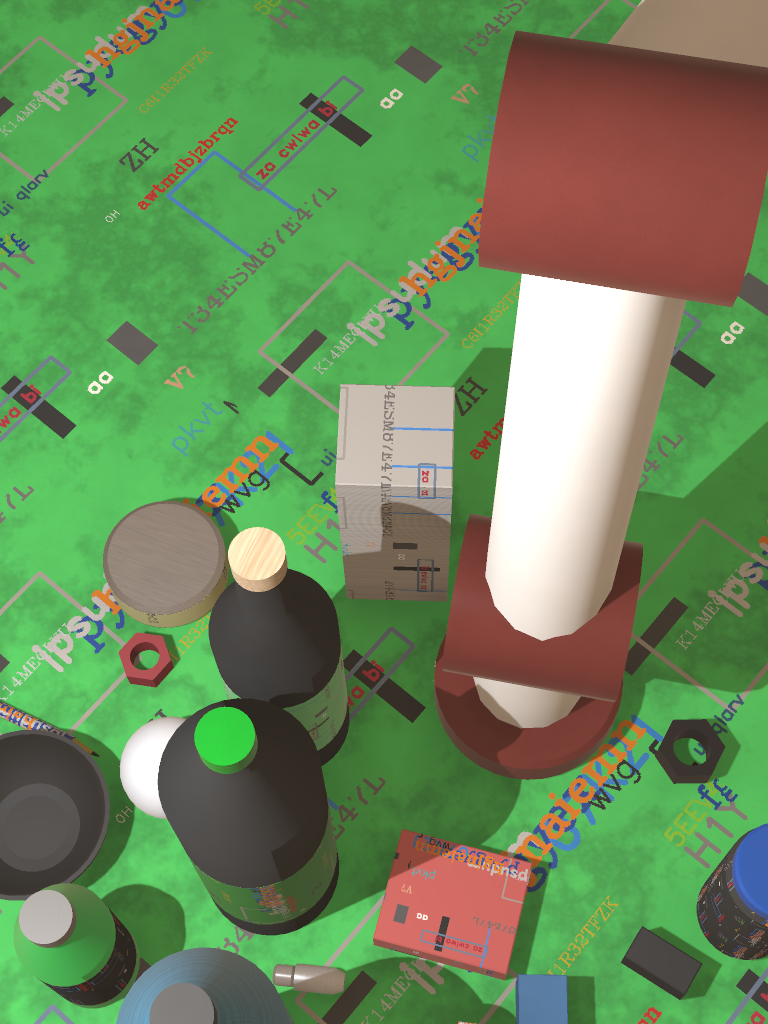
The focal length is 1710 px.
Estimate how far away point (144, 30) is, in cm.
140.8
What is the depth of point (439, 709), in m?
1.148
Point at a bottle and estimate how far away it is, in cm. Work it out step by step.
Location: (252, 813)
Edge pixels: (175, 832), (327, 802)
Size in the image = √((327 − 175)² + (832 − 802)²) = 155 px
Physical size ≈ 8.7 cm
Distance from the camera = focal length × physical size ÷ size in the image = 1710 × 8.7 ÷ 155 = 96.0 cm
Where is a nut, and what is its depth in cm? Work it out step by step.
Location: (140, 646)
Edge pixels: (136, 632), (155, 687)
Size in the image = √((155 − 136)² + (687 − 632)²) = 58 px
Physical size ≈ 4.0 cm
Distance from the camera = focal length × physical size ÷ size in the image = 1710 × 4.0 ÷ 58 = 117.9 cm
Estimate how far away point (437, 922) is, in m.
1.089
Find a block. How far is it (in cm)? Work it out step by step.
Location: (661, 963)
Edge pixels: (631, 944), (691, 982)
Size in the image = √((691 − 631)² + (982 − 944)²) = 71 px
Physical size ≈ 4.3 cm
Distance from the camera = focal length × physical size ÷ size in the image = 1710 × 4.3 ÷ 71 = 103.6 cm
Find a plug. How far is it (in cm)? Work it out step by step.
Location: (309, 978)
Edge pixels: (273, 974), (344, 982)
Size in the image = √((344 − 273)² + (982 − 974)²) = 71 px
Physical size ≈ 4.5 cm
Distance from the camera = focal length × physical size ÷ size in the image = 1710 × 4.5 ÷ 71 = 108.4 cm
